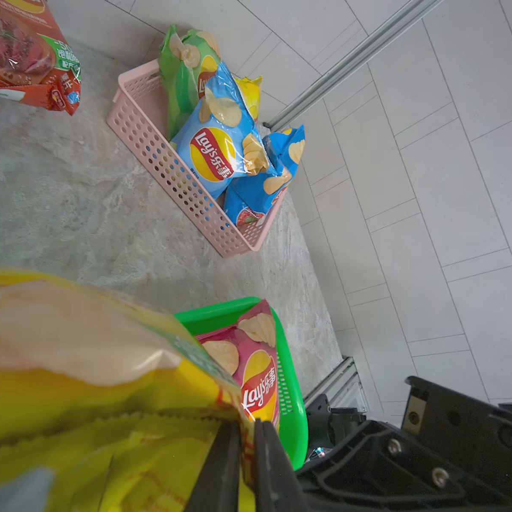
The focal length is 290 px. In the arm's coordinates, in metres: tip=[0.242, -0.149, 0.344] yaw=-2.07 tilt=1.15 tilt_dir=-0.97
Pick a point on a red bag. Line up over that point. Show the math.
Red bag: pixel (9, 56)
Going straight down, the gripper lands at: (251, 427)
Error right in the image ≈ -0.135 m
Error up in the image ≈ 0.336 m
Image right, in the arm's axes = (cos(yaw), sin(yaw)) = (cos(-2.07), sin(-2.07)) = (-0.479, -0.878)
Image up, in the arm's axes = (-sin(yaw), cos(yaw)) = (0.878, -0.479)
Move = error right × image right + error up × image up = -0.135 × (-0.479, -0.878) + 0.336 × (0.878, -0.479) = (0.360, -0.042) m
Goal = tip + move = (0.242, -0.149) + (0.360, -0.042) = (0.602, -0.191) m
Distance to move = √(0.360² + (-0.042)²) = 0.362 m
Lined up already (within 0.02 m)? 0.362 ≥ 0.02, so no
